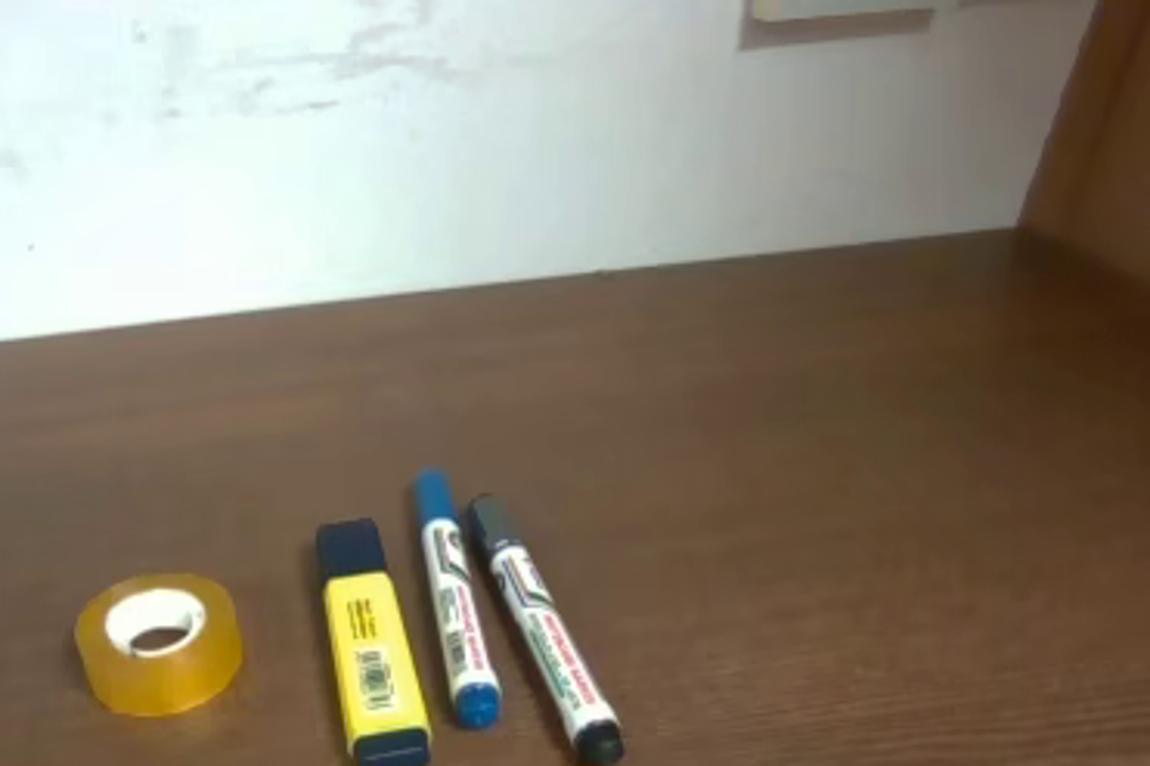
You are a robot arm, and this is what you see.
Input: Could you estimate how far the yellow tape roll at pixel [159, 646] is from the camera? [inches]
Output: 14.1
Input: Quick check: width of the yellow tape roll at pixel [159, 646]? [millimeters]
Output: 52
